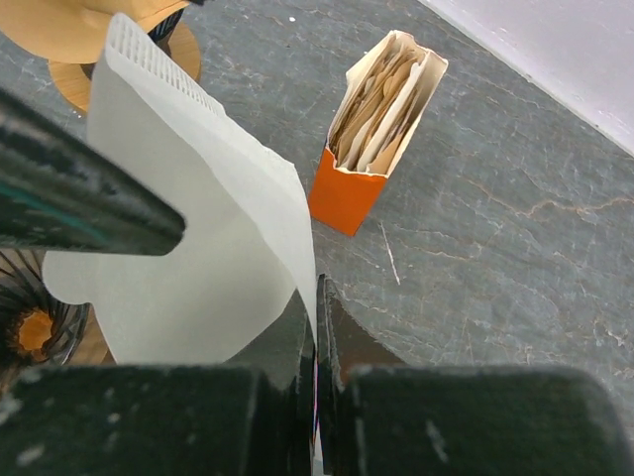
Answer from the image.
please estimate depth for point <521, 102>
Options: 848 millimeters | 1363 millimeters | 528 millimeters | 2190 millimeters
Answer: 528 millimeters
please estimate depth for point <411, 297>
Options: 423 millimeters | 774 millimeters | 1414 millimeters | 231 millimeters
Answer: 423 millimeters
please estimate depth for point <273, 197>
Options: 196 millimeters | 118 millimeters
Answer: 118 millimeters
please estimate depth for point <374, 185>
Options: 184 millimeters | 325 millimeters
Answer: 325 millimeters
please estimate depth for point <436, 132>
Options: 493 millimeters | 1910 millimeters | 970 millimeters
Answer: 493 millimeters
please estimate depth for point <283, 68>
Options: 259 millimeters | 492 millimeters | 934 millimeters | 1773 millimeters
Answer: 492 millimeters
